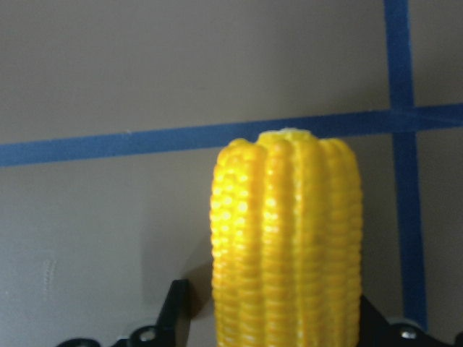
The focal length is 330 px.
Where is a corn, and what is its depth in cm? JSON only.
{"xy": [286, 196], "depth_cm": 9.8}
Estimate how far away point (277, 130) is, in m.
0.141
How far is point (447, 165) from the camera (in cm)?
14.0
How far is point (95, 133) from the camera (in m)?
0.143
